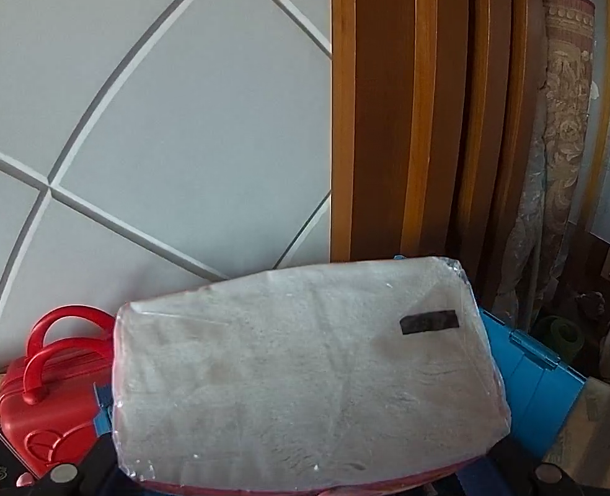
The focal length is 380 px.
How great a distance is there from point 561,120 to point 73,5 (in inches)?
41.73

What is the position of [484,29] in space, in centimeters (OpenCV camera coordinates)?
(31.0, -39.4, 54.1)

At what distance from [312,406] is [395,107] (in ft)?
1.868

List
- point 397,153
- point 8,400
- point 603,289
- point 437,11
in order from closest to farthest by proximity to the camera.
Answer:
point 8,400 < point 437,11 < point 397,153 < point 603,289

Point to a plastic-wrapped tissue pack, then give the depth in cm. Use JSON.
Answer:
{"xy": [304, 375], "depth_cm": 8.2}

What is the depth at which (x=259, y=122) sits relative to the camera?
58.5cm

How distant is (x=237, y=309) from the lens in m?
0.091

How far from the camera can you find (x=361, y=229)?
635mm

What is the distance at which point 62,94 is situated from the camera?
41.1cm

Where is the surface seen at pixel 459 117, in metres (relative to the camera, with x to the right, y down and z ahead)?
(0.258, -0.227, 0.586)

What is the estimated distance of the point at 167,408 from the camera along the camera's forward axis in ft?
0.253

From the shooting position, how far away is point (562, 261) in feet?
3.571

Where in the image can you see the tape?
[602, 434]

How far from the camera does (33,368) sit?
0.366 metres

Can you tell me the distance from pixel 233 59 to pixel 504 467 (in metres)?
0.581

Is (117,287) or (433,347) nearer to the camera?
(433,347)

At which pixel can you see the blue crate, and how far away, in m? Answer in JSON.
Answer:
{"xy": [546, 387], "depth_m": 0.332}

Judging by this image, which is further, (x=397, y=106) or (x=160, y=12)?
(x=397, y=106)

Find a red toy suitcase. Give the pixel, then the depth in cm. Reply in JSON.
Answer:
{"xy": [56, 406], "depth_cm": 37.2}

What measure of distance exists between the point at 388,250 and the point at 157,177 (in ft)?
1.372

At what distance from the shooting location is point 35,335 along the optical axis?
41.7 cm
